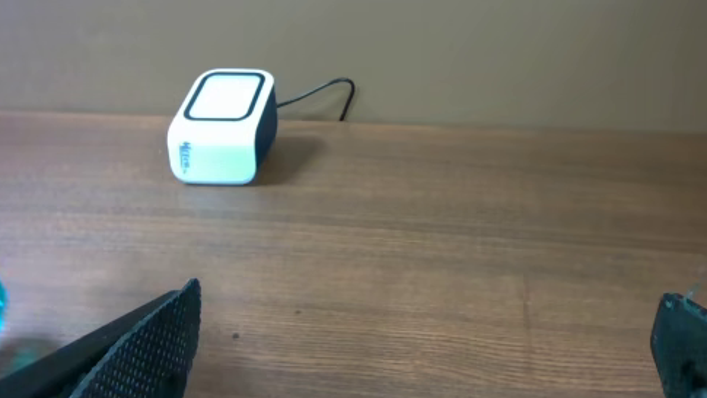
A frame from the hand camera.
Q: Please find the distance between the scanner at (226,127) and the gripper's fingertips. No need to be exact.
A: about 0.43 m
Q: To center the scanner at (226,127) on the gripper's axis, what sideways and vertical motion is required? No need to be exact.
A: left by 0.20 m, then down by 0.11 m
